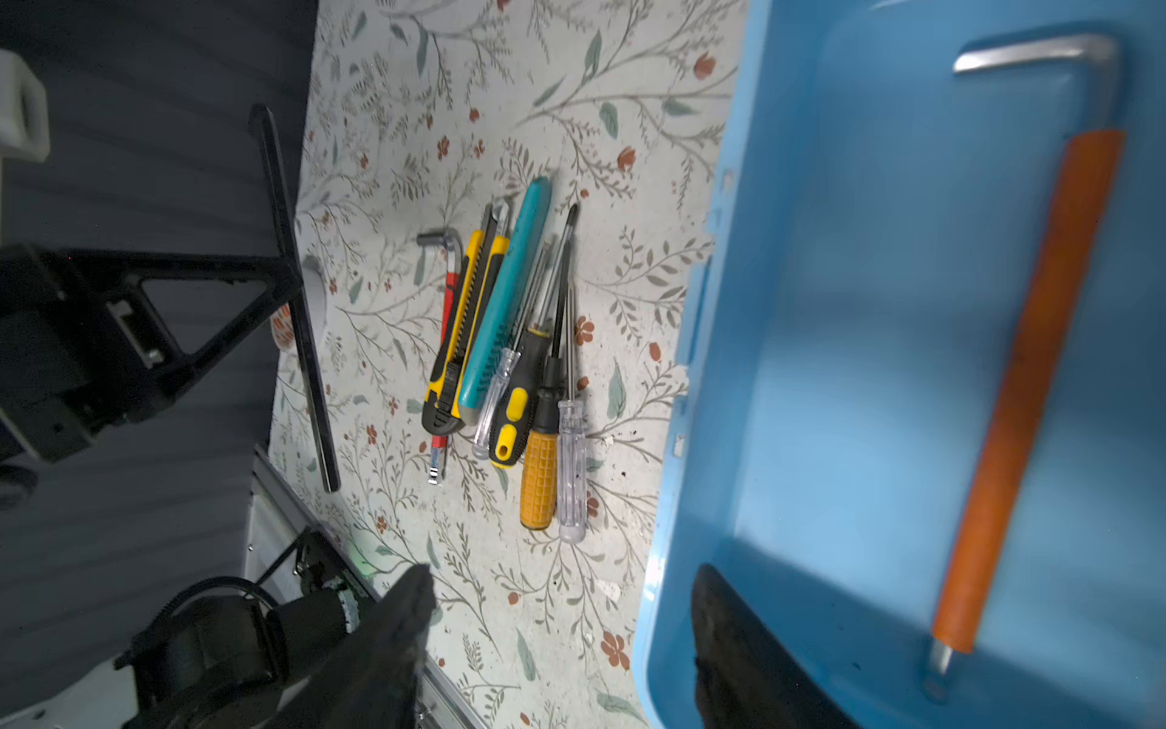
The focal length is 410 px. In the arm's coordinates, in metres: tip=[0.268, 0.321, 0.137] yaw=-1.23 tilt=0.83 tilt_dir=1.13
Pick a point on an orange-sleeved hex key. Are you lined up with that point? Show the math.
Orange-sleeved hex key: at (1034, 378)
Spot straight below the gripper: (657, 526)
Gap right in the picture ≈ 0.100 m
Gap up in the picture ≈ 0.046 m
Picture right, in the arm's axes = (cos(yaw), sin(yaw)) = (cos(-1.23), sin(-1.23)) = (0.334, -0.942)
Picture up, in the arm's axes = (-sin(yaw), cos(yaw)) = (0.942, 0.334)
Move = gap right · picture right + gap up · picture up = 0.100 · (0.334, -0.942) + 0.046 · (0.942, 0.334) = (0.077, -0.079) m
New position = tip + move = (0.268, 0.321) + (0.077, -0.079) = (0.345, 0.242) m
Distance to move = √(0.077² + (-0.079)²) = 0.110 m
Lined up (within 0.02 m)? 0.110 ≥ 0.02, so no
